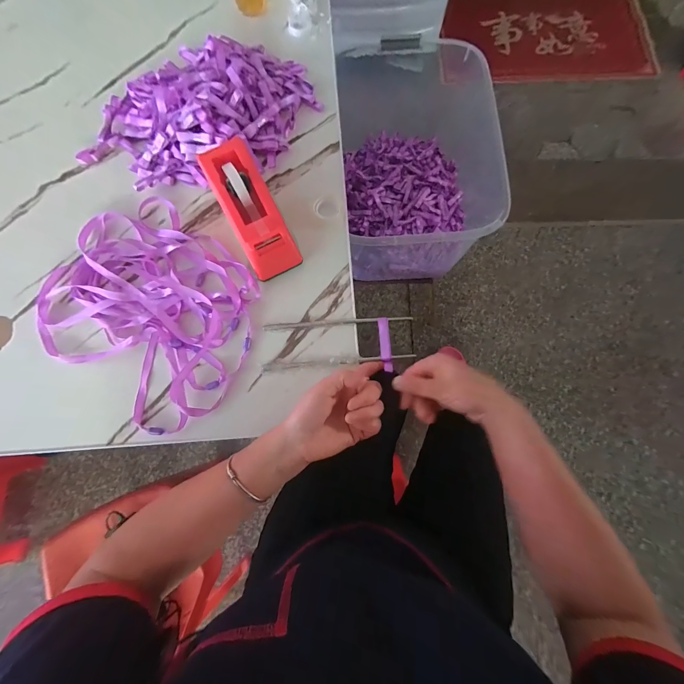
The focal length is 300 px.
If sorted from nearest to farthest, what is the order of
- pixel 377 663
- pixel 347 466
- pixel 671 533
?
pixel 377 663 → pixel 347 466 → pixel 671 533

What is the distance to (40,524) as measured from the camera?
1.010 m

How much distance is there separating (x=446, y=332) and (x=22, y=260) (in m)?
1.102

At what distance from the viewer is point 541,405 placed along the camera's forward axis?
3.555 ft

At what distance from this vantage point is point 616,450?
104.8 centimetres

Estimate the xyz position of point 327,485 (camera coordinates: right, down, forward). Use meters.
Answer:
(-0.024, 0.238, 0.503)

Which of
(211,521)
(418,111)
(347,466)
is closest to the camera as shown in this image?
(211,521)

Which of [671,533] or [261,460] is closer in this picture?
[261,460]

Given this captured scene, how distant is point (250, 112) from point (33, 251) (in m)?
0.370

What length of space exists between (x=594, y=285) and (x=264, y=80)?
1.356 meters

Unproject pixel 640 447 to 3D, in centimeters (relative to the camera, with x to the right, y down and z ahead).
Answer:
(103.1, 36.6, 105.1)

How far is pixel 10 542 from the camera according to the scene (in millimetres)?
987

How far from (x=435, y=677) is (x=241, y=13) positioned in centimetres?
92.5

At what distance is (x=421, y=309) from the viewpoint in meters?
1.162

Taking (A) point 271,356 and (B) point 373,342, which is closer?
(A) point 271,356

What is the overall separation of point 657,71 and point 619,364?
5.305ft

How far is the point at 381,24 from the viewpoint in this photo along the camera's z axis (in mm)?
1175

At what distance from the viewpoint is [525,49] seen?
1549 mm

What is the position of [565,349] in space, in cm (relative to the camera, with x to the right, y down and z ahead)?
(83.4, 2.7, 113.3)

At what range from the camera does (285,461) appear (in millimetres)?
302

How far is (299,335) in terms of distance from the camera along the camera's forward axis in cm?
37.7

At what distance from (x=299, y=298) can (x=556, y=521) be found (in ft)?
1.153

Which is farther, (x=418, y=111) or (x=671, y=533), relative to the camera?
(x=418, y=111)
